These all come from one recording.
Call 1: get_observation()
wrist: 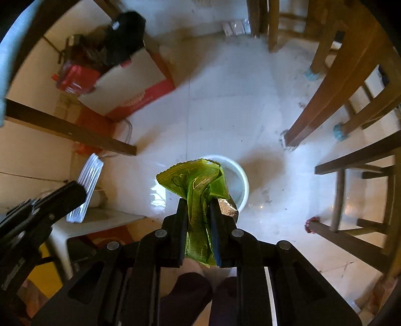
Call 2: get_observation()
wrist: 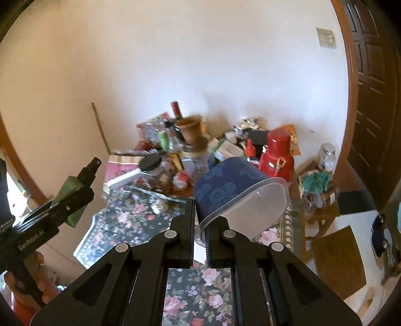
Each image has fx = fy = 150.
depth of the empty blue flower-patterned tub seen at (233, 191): 3.9in.
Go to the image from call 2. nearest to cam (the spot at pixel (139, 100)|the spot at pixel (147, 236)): The spot at pixel (147, 236).
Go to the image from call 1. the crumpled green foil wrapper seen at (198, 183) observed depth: 4.5in.
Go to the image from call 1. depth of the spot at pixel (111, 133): 29.5in.
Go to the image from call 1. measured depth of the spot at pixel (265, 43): 22.6in.
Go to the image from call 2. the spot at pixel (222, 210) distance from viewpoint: 3.7in.
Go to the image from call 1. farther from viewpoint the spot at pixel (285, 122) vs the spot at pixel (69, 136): The spot at pixel (285, 122).
